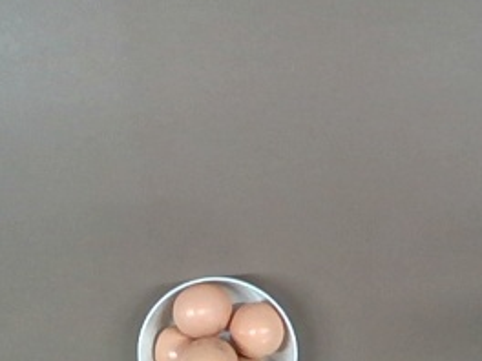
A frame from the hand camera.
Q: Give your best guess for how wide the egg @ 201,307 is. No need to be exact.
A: about 4 centimeters
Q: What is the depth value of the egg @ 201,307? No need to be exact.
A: about 51 centimeters
